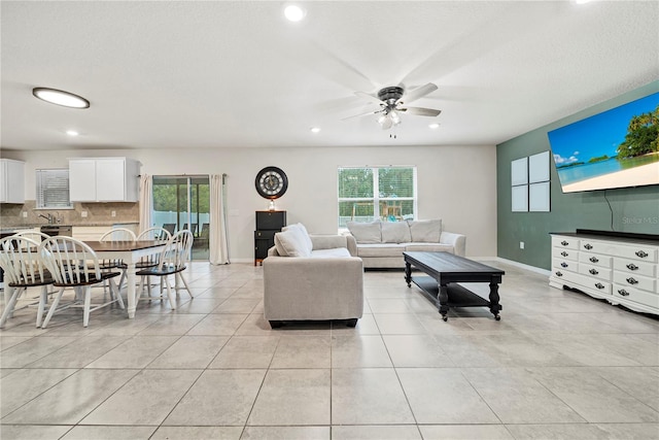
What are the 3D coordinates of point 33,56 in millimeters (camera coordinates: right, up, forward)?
(-2686, 1486, 2461)

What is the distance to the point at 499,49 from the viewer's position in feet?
8.04

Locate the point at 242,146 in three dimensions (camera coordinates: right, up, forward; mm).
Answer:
(-1915, 1609, 5969)

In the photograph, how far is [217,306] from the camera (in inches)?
125

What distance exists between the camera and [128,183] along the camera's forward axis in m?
5.73

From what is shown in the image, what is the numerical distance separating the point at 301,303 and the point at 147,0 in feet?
8.45

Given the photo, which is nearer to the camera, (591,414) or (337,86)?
(591,414)

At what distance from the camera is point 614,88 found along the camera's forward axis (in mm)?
3256

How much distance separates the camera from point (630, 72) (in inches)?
113

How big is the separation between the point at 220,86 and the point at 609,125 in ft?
15.1

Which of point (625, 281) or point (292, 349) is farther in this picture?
point (625, 281)

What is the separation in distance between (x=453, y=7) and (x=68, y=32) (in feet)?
9.78

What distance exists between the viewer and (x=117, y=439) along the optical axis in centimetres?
130

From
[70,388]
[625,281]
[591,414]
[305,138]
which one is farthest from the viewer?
[305,138]

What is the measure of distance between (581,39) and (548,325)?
100 inches

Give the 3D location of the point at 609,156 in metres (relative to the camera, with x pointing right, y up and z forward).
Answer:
(3.41, 0.78, 3.31)

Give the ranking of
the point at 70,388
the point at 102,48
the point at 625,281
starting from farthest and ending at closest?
1. the point at 625,281
2. the point at 102,48
3. the point at 70,388

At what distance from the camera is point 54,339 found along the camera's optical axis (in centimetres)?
237

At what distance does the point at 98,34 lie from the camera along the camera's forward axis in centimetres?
220

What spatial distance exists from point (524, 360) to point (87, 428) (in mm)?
2697

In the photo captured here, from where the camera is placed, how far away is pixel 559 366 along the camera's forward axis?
187 centimetres

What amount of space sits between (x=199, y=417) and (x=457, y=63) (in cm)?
345

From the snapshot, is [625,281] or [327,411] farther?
[625,281]
